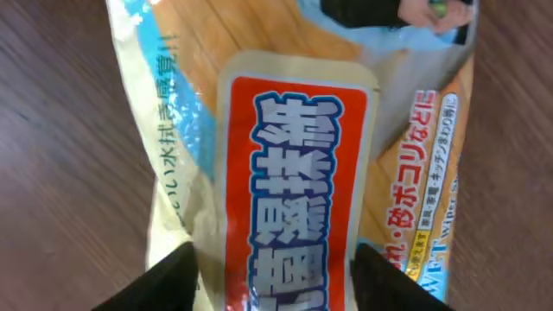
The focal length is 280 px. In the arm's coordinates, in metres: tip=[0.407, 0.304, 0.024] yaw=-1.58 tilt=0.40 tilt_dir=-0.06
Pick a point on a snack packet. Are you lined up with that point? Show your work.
Snack packet: at (294, 174)
Where the gripper would land: (273, 257)
Error right in the picture ~ 0.006 m
Error up in the picture ~ 0.029 m
Picture right, in the arm's axes = (cos(yaw), sin(yaw)) = (cos(-1.58), sin(-1.58)) = (-0.009, -1.000)
Picture up, in the arm's axes = (-sin(yaw), cos(yaw)) = (1.000, -0.009)
Move = error right * picture right + error up * picture up = 0.006 * (-0.009, -1.000) + 0.029 * (1.000, -0.009) = (0.029, -0.006) m
New position = tip + move = (0.407, 0.304) + (0.029, -0.006) = (0.436, 0.298) m
Distance to move = sqrt(0.029**2 + (-0.006)**2) = 0.030 m
Lined up (within 0.02 m)? 0.030 >= 0.02, so no
